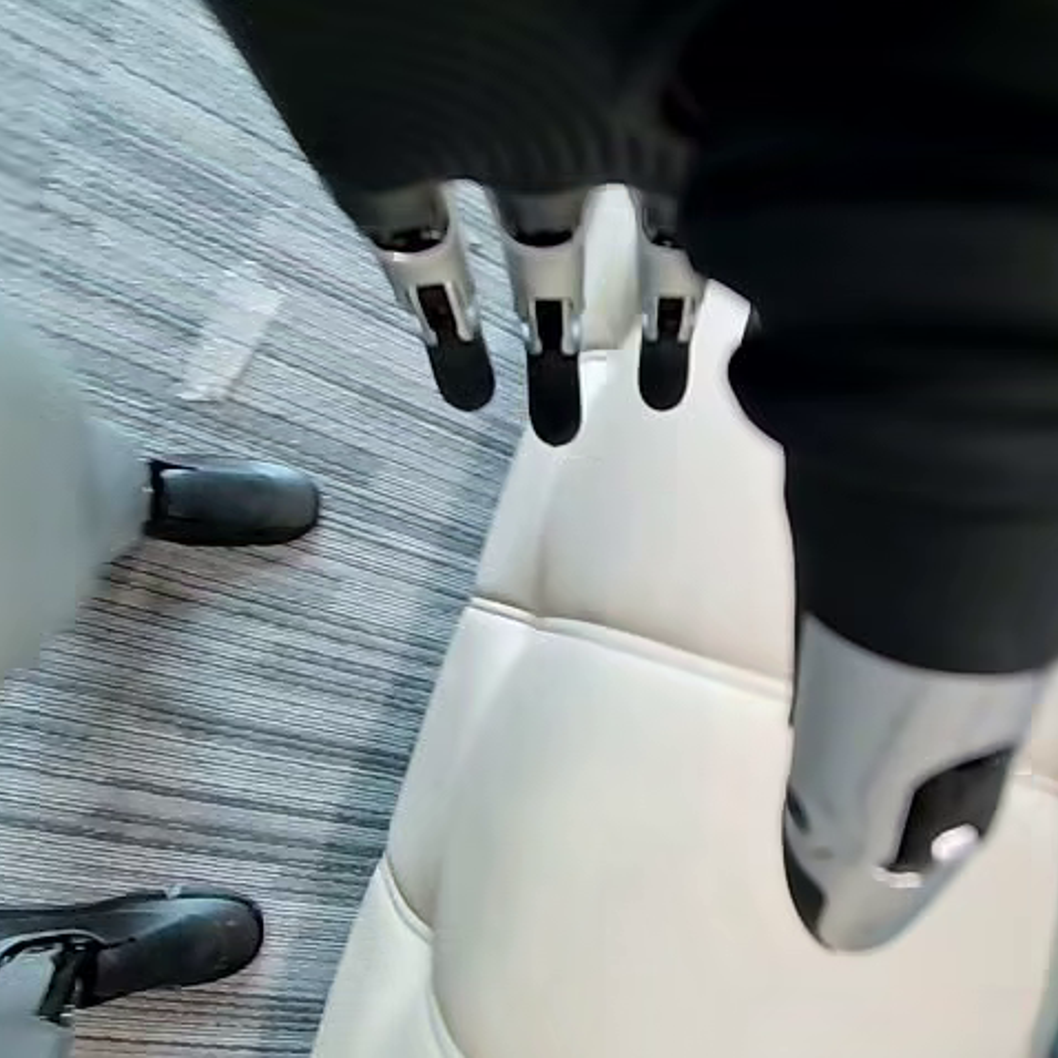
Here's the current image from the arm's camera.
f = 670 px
Operator: With 12 o'clock as straight ahead, which is closer to the direction of the dark shoe for a viewer at the camera looking where it looks: 3 o'clock or 9 o'clock?
[A] 3 o'clock
[B] 9 o'clock
Robot: B
Operator: Pushing it toward the image centre, which direction does the dark shoe go: right or left?
[A] left
[B] right
Robot: B
